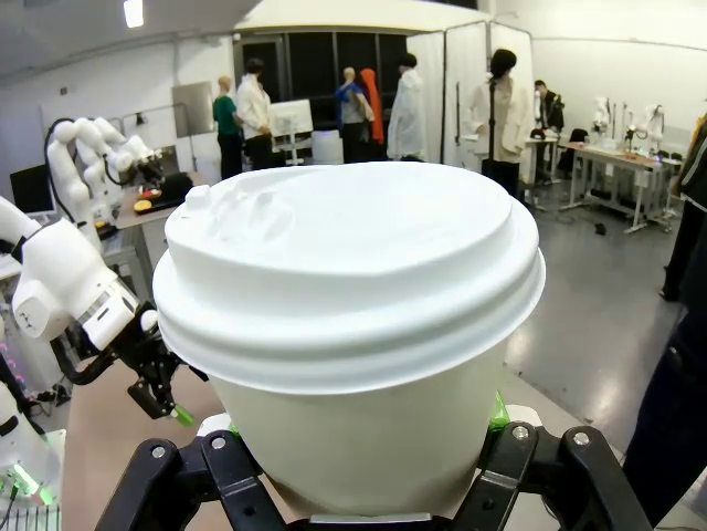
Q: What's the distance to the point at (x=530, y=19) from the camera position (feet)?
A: It's roughly 16.7 feet from the lens.
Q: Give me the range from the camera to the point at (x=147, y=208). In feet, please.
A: I'd say 6.3 feet.
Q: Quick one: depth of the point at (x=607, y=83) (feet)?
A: Its depth is about 14.1 feet.
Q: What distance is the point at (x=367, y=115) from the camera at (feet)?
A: The depth is 17.8 feet.
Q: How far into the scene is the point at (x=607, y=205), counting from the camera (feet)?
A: 13.9 feet.
